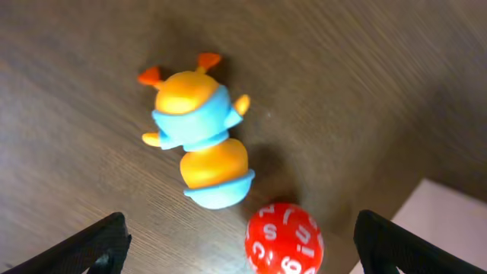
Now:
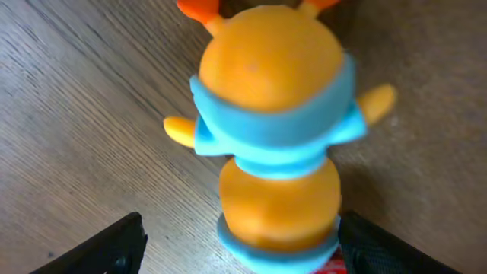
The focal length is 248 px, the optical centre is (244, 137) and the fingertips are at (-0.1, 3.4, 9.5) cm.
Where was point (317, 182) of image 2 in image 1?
[227, 144]
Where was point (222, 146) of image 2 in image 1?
[174, 139]
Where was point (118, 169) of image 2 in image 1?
[117, 182]
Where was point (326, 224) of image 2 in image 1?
[240, 166]
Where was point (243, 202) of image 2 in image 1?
[194, 168]
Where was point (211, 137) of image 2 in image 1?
[167, 136]
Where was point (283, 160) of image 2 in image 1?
[204, 136]
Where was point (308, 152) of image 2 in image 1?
[215, 130]
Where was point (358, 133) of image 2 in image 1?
[238, 119]
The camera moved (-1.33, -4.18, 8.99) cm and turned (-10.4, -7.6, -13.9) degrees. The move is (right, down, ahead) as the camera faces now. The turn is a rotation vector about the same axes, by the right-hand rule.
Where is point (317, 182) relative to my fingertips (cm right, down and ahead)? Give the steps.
Match in image 1: (227, 144)
Lens distortion: small
Corrected for the turn = (227, 144) rotated by (10.4, 7.6, 13.9) degrees = (264, 99)
Parallax in y = 99 − 182 = -83 px
Pixels from centre = 99 − 137 = -38 px
Depth = (focal length × move down − pixels from centre × move ahead) ÷ parallax = (248 × (-4.18) − (-38) × 8.99) ÷ (-83) = (-1036.64 − (-341.62)) ÷ (-83) = -695.02 ÷ (-83) = 8.4 cm
Right of the camera = (x − centre x) × depth ÷ focal length = (317 − 244) × 8.4 ÷ 248 = 2.5 cm
Down from the camera = (y − centre y) × depth ÷ focal length = (182 − 137) × 8.4 ÷ 248 = 1.5 cm
From the fingertips = (right, down, depth) − fingertips = (2.5, 1.5, 8.4) − (-0.1, 3.4, 9.5) = (2.6, -1.9, -1.1) cm
Between the fingers? no
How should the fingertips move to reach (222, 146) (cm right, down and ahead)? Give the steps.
Match in image 1: (174, 139)
Lens distortion: small
Corrected for the turn = (174, 139) rotated by (10.4, 7.6, 13.9) degrees = (214, 82)
Parallax in y = 82 − 146 = -64 px
Pixels from centre = 82 − 137 = -55 px
Depth = (focal length × move down − pixels from centre × move ahead) ÷ parallax = (248 × (-4.18) − (-55) × 8.99) ÷ (-64) = (-1036.64 − (-494.45)) ÷ (-64) = -542.19 ÷ (-64) = 8.5 cm
Right of the camera = (x − centre x) × depth ÷ focal length = (222 − 244) × 8.5 ÷ 248 = -0.8 cm
Down from the camera = (y − centre y) × depth ÷ focal length = (146 − 137) × 8.5 ÷ 248 = 0.3 cm
From the fingertips = (right, down, depth) − fingertips = (-0.8, 0.3, 8.5) − (-0.1, 3.4, 9.5) = (-0.7, -3.1, -1.0) cm
Between the fingers? no
